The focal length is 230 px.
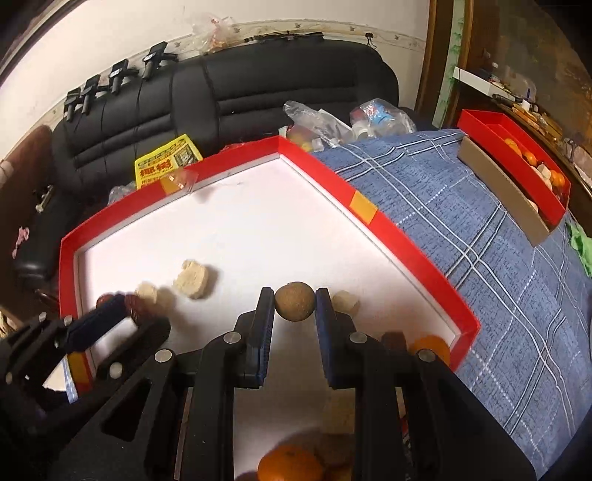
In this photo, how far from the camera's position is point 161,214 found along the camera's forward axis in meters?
0.192

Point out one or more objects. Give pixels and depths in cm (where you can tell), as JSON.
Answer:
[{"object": "round brown fruit", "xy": [295, 305], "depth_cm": 10.7}, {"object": "orange", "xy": [431, 348]}]

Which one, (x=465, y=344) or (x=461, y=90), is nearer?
(x=465, y=344)

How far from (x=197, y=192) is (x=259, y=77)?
83.5 cm

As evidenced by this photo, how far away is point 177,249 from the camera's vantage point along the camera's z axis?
0.563 feet

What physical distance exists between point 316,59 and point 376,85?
0.313 metres

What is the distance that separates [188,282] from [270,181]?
0.422 feet

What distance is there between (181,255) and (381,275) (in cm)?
15.9

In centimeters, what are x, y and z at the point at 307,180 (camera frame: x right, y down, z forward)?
(1.4, -6.1, 22.1)

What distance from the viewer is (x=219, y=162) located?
211 millimetres

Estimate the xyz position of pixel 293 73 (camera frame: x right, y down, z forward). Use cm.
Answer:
(0.2, -71.3, 77.7)

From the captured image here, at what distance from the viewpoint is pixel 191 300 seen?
5.79 inches

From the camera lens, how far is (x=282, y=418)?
10.5 cm

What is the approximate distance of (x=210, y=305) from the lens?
0.481 ft

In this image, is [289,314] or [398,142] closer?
[289,314]

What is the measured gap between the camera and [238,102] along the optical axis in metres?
0.793

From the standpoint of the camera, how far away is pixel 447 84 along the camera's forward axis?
2.608ft

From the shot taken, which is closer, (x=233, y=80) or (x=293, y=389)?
(x=293, y=389)
